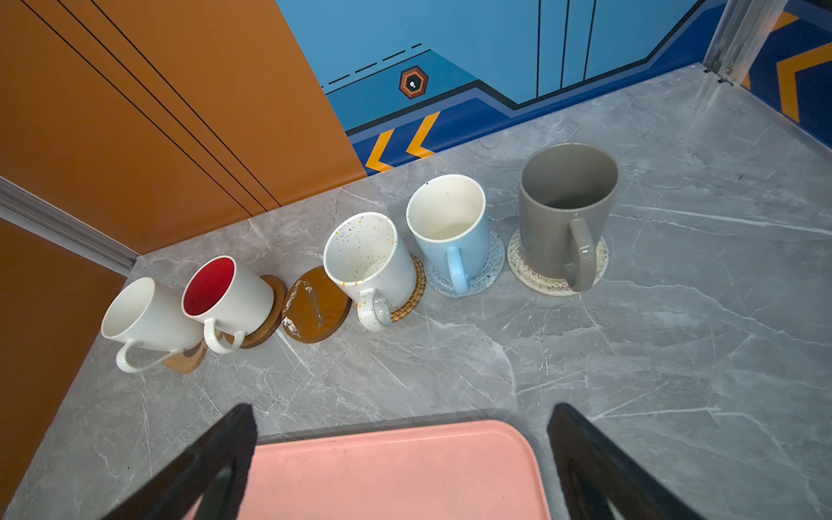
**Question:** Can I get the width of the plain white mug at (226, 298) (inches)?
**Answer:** Close to 4.3 inches.

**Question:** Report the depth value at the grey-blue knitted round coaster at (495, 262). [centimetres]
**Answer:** I'd say 36.5 centimetres.

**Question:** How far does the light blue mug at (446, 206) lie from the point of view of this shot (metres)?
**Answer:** The camera is 0.343 metres from the light blue mug at (446, 206).

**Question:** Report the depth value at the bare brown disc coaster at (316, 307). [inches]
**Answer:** I'd estimate 16.3 inches.

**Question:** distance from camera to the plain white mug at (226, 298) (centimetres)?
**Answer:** 36.8 centimetres from the camera.

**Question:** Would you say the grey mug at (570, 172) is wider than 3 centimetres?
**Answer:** yes

